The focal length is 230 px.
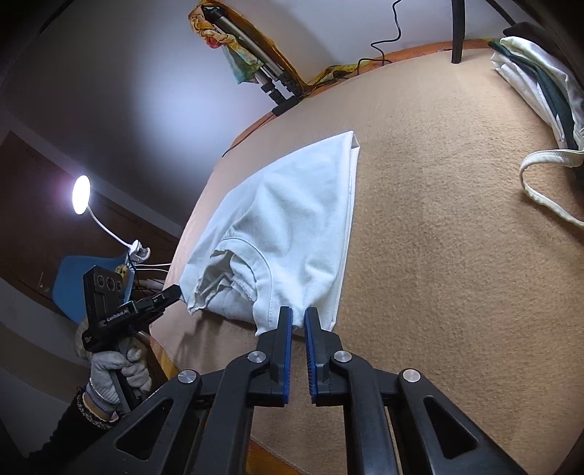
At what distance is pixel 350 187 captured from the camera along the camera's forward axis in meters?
0.180

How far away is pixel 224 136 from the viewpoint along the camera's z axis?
65.0 cm

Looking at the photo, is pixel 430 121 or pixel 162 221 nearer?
pixel 430 121

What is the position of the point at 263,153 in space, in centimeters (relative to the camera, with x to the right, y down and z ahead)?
(-5.5, -17.1, 37.2)

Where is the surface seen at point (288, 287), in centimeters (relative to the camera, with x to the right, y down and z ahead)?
(-0.4, 2.4, 14.4)

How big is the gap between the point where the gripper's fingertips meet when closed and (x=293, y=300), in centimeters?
1.1

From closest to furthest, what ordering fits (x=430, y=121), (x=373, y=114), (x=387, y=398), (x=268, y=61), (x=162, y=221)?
(x=387, y=398), (x=430, y=121), (x=373, y=114), (x=268, y=61), (x=162, y=221)

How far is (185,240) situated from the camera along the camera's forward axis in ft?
1.510

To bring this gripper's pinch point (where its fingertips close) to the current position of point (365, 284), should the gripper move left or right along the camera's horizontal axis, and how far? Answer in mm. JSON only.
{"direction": "right", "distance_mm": 45}

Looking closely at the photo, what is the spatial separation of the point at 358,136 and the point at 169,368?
415 millimetres

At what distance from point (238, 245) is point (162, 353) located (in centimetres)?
30.2

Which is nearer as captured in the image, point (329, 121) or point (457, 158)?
point (457, 158)

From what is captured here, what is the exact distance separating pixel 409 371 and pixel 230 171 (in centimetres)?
48.1

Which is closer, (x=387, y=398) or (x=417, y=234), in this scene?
(x=387, y=398)

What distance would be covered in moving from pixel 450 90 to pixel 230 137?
653 mm

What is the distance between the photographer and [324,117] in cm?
28.7

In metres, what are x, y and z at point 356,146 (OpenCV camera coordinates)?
(0.062, -0.105, 0.206)

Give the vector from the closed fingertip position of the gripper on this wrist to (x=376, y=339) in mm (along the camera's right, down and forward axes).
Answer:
(47, 16, -10)

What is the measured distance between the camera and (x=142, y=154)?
2.622 ft

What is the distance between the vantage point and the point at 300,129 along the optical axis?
0.318 m

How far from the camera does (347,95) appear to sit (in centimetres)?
27.9

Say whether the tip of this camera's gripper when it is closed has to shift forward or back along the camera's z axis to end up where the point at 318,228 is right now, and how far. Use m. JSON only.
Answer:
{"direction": "forward", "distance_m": 0.033}

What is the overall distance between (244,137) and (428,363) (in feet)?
2.016

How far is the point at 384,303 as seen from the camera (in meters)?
0.126

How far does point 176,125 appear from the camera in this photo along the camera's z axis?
62.4cm

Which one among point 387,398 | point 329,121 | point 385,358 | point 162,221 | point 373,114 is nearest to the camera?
point 387,398

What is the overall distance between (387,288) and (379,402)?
8.6 cm
